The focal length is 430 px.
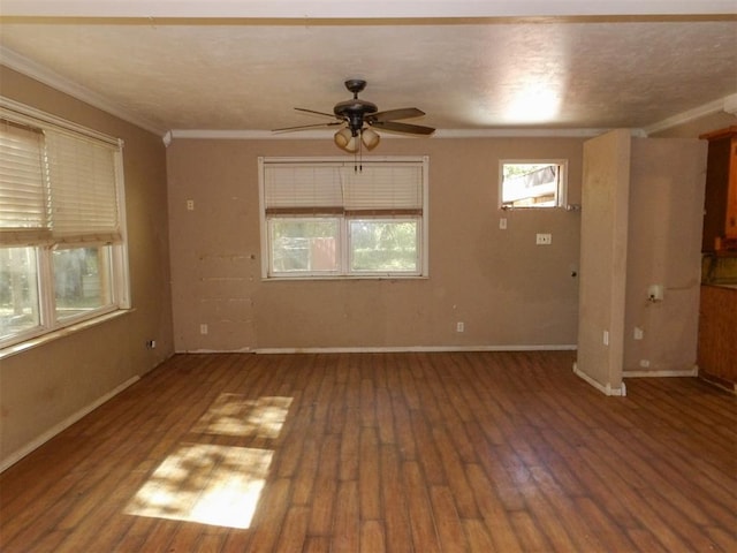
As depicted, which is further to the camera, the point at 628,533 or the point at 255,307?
the point at 255,307

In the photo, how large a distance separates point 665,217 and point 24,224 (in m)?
5.40

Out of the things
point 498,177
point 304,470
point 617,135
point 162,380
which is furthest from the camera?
point 498,177

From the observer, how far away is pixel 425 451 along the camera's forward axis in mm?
2992

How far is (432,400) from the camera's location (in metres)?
3.90

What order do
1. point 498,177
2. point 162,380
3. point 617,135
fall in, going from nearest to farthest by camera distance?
point 617,135, point 162,380, point 498,177

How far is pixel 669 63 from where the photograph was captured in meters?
3.16

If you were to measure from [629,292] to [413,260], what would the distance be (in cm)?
236

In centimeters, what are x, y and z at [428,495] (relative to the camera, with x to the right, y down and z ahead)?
(35, 126, 248)

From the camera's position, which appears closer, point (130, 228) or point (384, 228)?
point (130, 228)

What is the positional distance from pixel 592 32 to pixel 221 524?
138 inches

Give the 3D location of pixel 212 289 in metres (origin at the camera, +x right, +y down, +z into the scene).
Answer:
(-1.95, 0.17, 5.41)

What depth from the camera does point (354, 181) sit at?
5316mm

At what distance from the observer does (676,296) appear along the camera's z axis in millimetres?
4320

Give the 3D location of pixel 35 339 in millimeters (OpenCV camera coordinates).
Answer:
(-2383, 449, 3094)

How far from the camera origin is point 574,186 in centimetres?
539

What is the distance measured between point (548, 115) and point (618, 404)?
2.97 meters

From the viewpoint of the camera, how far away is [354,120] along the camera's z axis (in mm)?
3275

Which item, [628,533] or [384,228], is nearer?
[628,533]

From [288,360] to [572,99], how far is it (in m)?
4.08

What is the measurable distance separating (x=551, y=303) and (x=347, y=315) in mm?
2594

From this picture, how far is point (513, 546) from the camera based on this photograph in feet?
6.81

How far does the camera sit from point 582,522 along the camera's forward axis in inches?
88.3
